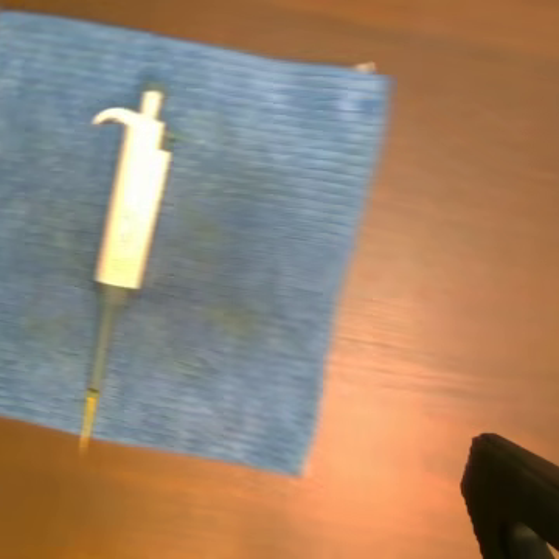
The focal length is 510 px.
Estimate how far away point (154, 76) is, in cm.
36.3
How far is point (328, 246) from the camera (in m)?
0.370
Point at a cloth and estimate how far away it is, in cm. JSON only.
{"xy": [277, 123], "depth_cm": 36.3}
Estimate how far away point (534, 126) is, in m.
0.362
